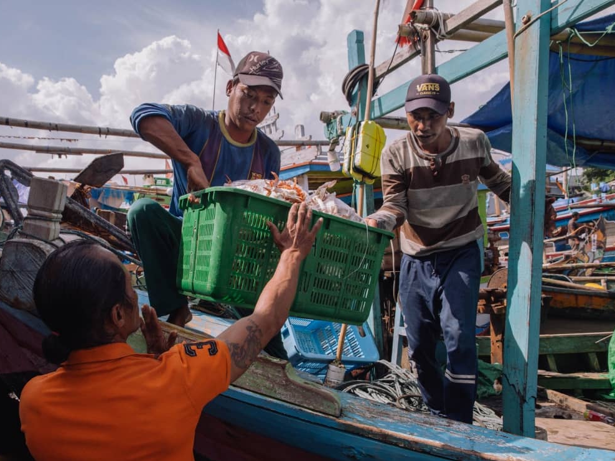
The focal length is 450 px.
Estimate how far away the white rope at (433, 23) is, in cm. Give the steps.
Opposite edges: (410, 12), (447, 30)
Real size ≈ 32.7 cm
Size in pixels = √((447 - 410)² + (30 - 12)²) = 41 px
Depth = focal length · real size / size in pixels = 450 · 32.7 / 41 = 358.9 cm
